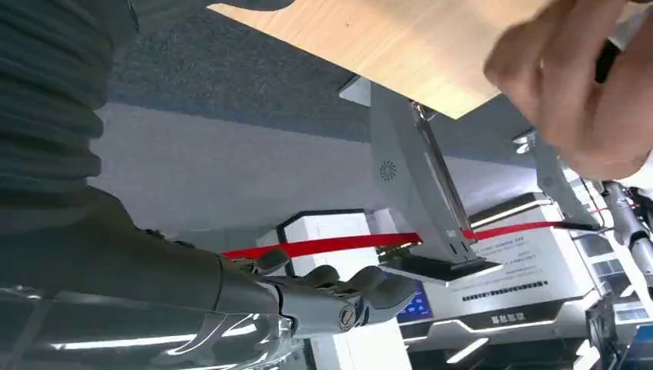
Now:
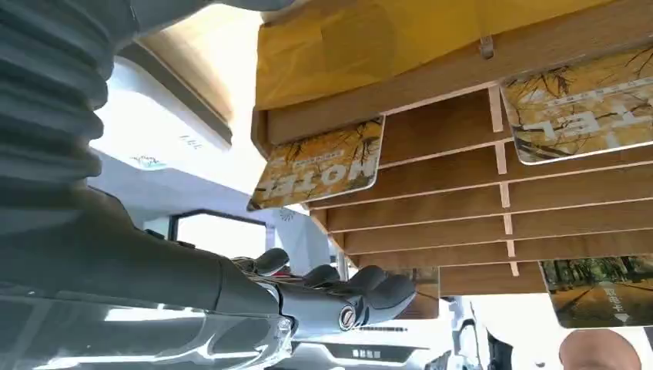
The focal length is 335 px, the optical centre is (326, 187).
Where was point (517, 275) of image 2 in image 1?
out of view
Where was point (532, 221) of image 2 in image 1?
out of view
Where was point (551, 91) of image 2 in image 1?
out of view
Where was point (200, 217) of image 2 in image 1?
[302, 220]
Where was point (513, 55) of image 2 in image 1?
out of view
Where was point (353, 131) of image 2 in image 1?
out of view
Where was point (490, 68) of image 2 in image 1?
out of view
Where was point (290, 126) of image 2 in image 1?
out of view
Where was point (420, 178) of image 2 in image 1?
out of view
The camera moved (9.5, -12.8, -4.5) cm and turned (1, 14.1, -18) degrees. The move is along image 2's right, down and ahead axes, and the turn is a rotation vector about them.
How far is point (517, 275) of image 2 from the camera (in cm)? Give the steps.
In image 1: out of view, so can't triangulate
Depth ~ 21.4 cm
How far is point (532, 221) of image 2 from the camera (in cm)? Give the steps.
In image 1: out of view, so can't triangulate
Depth ~ 17.8 cm
